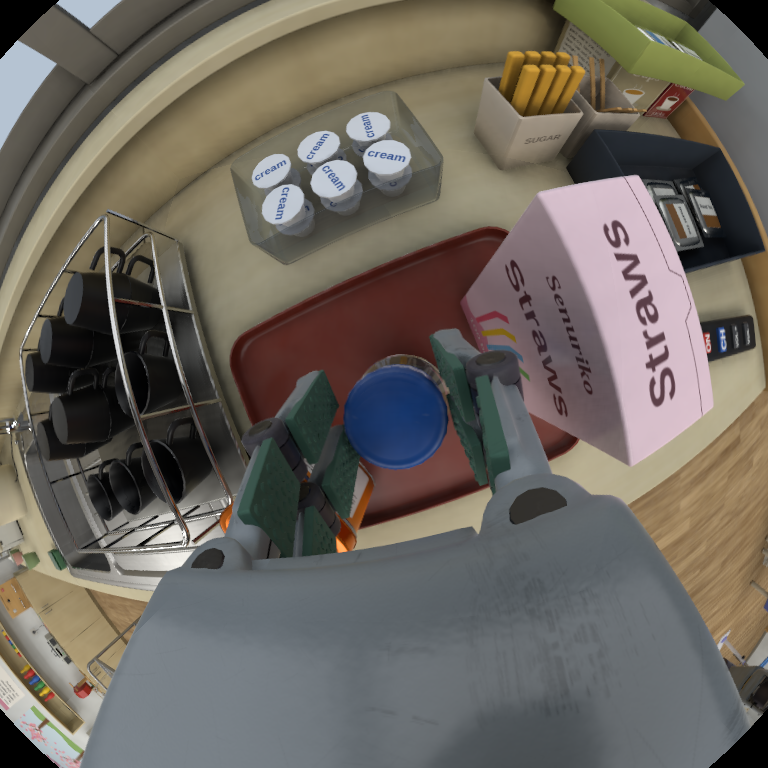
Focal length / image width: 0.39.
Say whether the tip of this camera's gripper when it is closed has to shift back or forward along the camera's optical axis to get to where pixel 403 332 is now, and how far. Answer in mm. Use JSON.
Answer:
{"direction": "forward", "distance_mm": 137}

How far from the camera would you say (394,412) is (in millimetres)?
133

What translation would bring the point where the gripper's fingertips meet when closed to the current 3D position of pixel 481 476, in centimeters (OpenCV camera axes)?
(3.2, 2.0, -2.3)

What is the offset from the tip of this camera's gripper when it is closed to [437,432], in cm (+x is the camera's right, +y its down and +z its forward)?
(2.0, 0.7, 0.3)

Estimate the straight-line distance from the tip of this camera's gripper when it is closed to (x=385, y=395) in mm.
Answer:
11

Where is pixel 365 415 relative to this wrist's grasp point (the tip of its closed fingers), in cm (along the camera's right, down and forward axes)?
(-1.2, 0.0, 0.6)

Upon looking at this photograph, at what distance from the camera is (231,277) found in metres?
0.28

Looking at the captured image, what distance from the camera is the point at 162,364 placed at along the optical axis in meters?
0.25

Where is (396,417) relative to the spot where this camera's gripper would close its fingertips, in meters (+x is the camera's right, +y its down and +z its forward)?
(0.002, 0.001, 0.005)

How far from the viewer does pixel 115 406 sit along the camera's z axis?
24.6 cm

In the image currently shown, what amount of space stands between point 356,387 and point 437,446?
45 millimetres

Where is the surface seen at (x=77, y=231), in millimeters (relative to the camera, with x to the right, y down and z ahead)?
(-406, -202, 214)

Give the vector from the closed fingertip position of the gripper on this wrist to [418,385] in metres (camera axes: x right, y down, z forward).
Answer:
(0.011, -0.014, 0.002)

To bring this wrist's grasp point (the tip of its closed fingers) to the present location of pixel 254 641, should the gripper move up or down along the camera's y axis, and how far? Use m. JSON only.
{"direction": "down", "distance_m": 0.018}

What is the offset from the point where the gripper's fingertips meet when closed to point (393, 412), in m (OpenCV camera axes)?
(0.000, -0.002, 0.005)

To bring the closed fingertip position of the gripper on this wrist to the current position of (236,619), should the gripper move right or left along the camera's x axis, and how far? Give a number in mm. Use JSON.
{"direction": "left", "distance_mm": 24}

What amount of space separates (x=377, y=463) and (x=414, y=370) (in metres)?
0.05

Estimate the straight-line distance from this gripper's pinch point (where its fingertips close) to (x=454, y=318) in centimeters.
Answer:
16.0

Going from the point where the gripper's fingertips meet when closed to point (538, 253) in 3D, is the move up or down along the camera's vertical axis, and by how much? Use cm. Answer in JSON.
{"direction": "up", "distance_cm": 5.8}

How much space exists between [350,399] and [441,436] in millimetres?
44
